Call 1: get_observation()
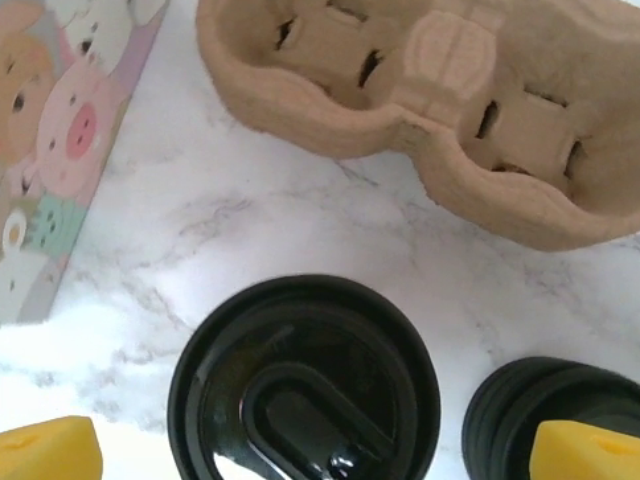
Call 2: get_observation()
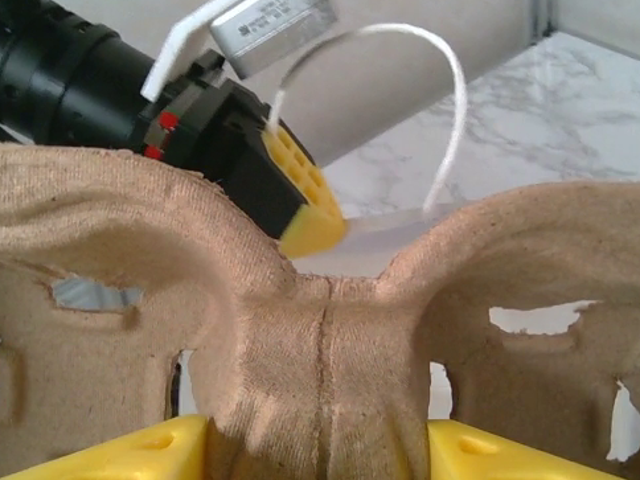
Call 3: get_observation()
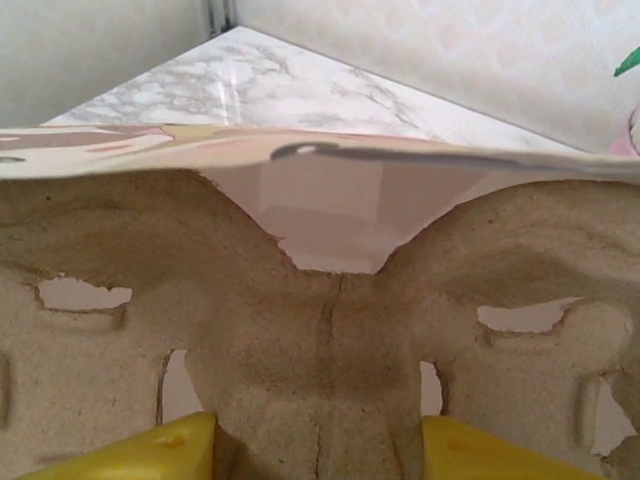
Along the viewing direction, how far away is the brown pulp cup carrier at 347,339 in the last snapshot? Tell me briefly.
8.6 cm, roughly.

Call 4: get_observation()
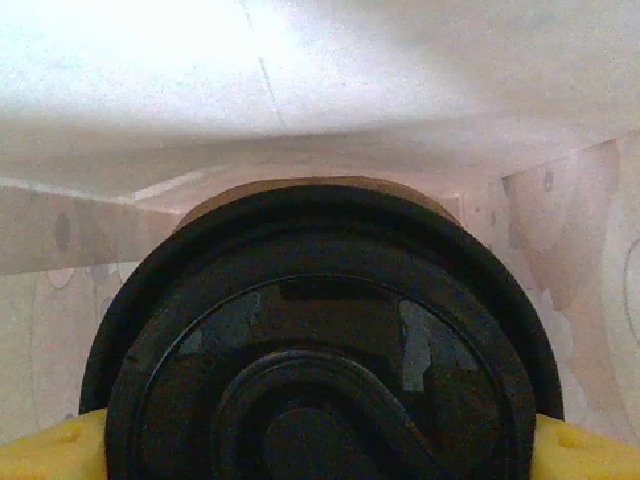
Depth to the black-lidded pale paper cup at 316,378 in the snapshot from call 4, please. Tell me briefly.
The depth is 7.9 cm.

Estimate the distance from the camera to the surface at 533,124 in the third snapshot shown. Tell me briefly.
Estimated at 51.3 cm.

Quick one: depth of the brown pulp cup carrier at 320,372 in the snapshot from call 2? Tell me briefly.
It's roughly 8.5 cm from the lens.

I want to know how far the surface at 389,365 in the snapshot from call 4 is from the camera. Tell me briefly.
Its depth is about 8.1 cm.

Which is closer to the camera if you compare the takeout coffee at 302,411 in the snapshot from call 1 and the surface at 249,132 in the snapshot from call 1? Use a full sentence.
Pretty sure it's the takeout coffee at 302,411 in the snapshot from call 1.

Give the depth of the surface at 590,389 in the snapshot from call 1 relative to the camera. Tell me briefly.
It's about 23.3 cm away.

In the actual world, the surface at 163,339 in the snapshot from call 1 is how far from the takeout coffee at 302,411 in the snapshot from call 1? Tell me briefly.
That's roughly 14.7 cm.

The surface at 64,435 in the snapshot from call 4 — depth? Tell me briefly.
That's 8.1 cm.

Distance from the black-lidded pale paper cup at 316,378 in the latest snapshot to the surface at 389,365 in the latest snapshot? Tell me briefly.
Looks like 1.1 cm.

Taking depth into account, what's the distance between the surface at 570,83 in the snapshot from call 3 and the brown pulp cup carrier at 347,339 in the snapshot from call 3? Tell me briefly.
I'd say 47.7 cm.

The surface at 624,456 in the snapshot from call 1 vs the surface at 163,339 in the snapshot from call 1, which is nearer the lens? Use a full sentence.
The surface at 624,456 in the snapshot from call 1 is in front.

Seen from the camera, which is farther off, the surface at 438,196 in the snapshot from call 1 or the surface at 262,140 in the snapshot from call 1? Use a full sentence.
My answer is the surface at 262,140 in the snapshot from call 1.

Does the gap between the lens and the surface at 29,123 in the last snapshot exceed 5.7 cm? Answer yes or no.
Yes

